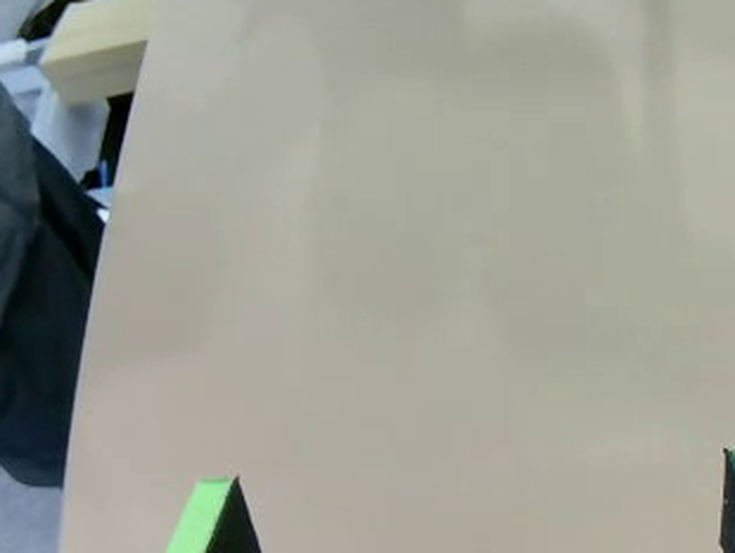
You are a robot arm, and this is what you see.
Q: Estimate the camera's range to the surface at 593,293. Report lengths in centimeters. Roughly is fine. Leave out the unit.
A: 49
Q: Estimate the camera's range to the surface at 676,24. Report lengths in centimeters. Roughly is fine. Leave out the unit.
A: 56
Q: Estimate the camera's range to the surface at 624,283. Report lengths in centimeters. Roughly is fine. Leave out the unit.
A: 49
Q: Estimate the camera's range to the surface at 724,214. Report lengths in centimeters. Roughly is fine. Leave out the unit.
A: 49
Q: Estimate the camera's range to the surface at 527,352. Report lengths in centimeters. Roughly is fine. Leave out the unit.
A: 49
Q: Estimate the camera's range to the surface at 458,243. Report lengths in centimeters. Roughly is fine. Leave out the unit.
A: 53
